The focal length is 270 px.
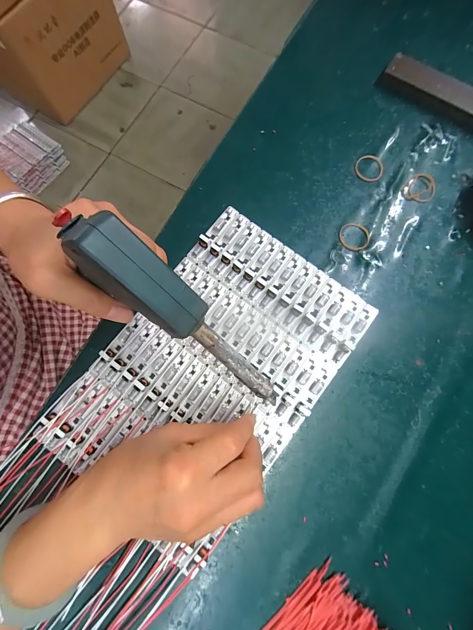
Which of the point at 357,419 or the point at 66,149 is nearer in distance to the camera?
the point at 357,419

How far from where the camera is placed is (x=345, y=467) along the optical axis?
0.815 feet

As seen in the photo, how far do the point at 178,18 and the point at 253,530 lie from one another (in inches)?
79.06

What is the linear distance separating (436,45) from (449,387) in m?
0.419

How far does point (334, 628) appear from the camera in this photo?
21.7 centimetres

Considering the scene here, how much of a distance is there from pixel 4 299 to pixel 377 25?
0.565 metres

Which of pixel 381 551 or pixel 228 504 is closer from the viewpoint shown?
pixel 228 504

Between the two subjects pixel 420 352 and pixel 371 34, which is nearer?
pixel 420 352

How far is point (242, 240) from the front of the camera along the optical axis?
284mm

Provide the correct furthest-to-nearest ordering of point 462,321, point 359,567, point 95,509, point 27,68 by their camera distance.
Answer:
point 27,68 > point 462,321 > point 359,567 > point 95,509

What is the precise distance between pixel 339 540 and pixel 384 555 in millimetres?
41

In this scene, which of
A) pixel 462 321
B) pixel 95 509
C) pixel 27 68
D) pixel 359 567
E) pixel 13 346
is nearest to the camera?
pixel 95 509

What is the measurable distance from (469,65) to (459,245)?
0.244 meters

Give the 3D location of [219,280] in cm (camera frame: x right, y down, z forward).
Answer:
(-1.8, -3.6, 28.4)

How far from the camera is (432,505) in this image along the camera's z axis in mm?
243

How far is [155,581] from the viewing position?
0.769ft

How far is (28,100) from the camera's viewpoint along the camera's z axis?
123.0cm

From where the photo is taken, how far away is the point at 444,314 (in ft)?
0.904

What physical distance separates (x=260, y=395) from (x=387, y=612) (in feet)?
0.729

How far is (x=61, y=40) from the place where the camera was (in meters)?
1.115

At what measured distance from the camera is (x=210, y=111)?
120.9 cm

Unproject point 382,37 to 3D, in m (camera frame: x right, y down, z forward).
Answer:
(0.181, -0.342, 0.335)

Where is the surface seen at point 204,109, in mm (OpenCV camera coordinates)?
(-144, -921, 1216)
